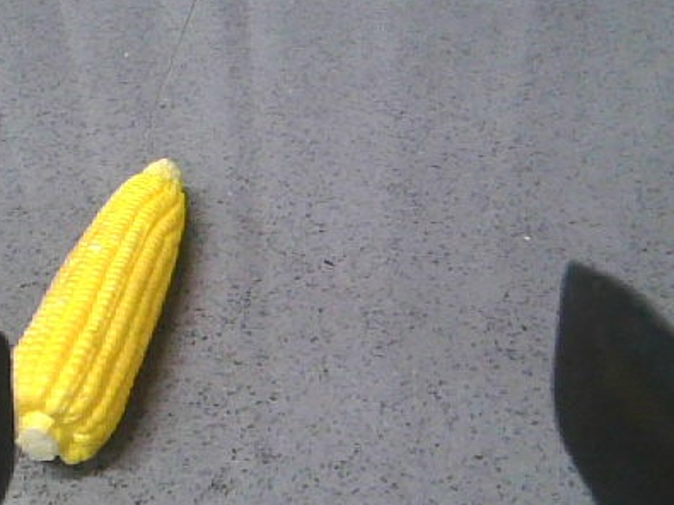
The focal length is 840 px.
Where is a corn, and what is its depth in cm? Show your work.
Pixel: (79, 354)
Edges: (48, 289), (152, 328)
Apparent size = √((152 − 48)² + (328 − 289)²) = 111 px
Physical size ≈ 4.8 cm
Depth = focal length × physical size / apparent size = 840 × 4.8 / 111 = 36.3 cm
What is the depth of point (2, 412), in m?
0.11
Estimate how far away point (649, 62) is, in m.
0.60
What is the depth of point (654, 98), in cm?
56.0
